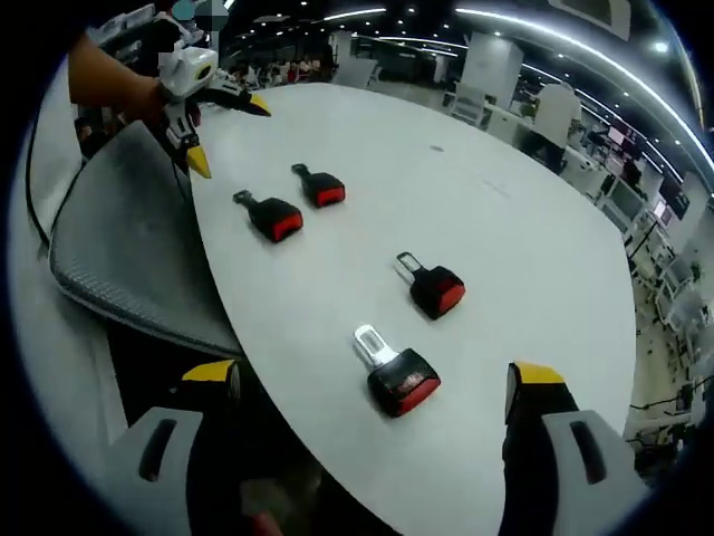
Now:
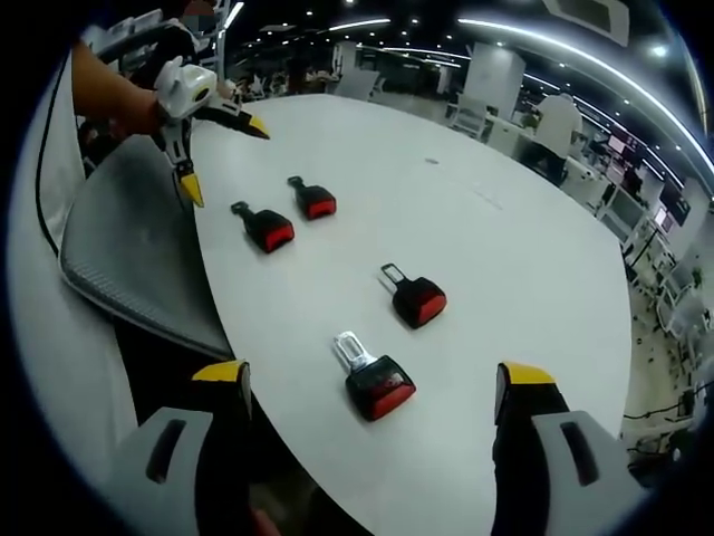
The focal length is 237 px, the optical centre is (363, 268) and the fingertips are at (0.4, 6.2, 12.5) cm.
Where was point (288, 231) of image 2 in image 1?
[296, 220]
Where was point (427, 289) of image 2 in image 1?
[445, 278]
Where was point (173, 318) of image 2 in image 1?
[171, 317]
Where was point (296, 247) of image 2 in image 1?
[305, 236]
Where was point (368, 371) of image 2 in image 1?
[391, 366]
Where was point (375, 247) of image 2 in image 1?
[386, 235]
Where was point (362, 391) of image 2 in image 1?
[385, 388]
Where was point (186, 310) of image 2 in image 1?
[188, 308]
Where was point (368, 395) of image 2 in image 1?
[392, 392]
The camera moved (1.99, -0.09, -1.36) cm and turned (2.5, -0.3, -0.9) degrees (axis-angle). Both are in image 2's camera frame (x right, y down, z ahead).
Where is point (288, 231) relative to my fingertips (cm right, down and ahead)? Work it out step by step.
Same point in image 1: (296, 220)
Lens distortion: too large to triangulate
Depth ≈ 32.0 cm
Right of the camera ≈ -10.6 cm
Down from the camera ≈ -5.2 cm
Offset = (right, down, depth) - fingertips = (-10.6, -5.2, 32.0) - (0.4, 6.2, 12.5) = (-11.0, -11.4, 19.5) cm
Would closing now pinch that exact spot? no
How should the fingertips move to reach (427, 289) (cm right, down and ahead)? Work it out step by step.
Same point in image 1: (445, 278)
Lens distortion: too large to triangulate
Depth ≈ 26.5 cm
Right of the camera ≈ 7.4 cm
Down from the camera ≈ 2.4 cm
Offset = (right, down, depth) - fingertips = (7.4, 2.4, 26.5) - (0.4, 6.2, 12.5) = (7.0, -3.8, 14.0) cm
Would closing now pinch that exact spot? no
